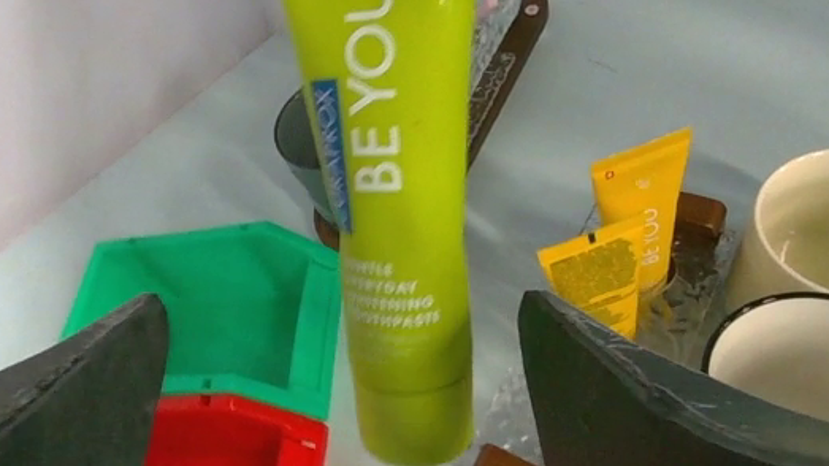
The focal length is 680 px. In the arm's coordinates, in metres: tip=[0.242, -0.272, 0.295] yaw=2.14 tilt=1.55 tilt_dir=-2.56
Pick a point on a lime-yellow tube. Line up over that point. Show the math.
Lime-yellow tube: pixel (379, 11)
Spot straight below the gripper: (344, 315)
Gap right in the picture ≈ 0.024 m
Gap up in the picture ≈ 0.032 m
Picture right, in the arm's axes = (cos(yaw), sin(yaw)) = (cos(2.14), sin(2.14)) = (-0.539, 0.842)
Picture up, in the arm's axes = (-sin(yaw), cos(yaw)) = (-0.842, -0.539)
Move = gap right × picture right + gap up × picture up = 0.024 × (-0.539, 0.842) + 0.032 × (-0.842, -0.539) = (-0.040, 0.003) m
Goal = tip + move = (0.242, -0.272) + (-0.040, 0.003) = (0.202, -0.269) m
Distance to move = √((-0.040)² + 0.003²) = 0.040 m
Lined up already (within 0.02 m)? 0.040 ≥ 0.02, so no
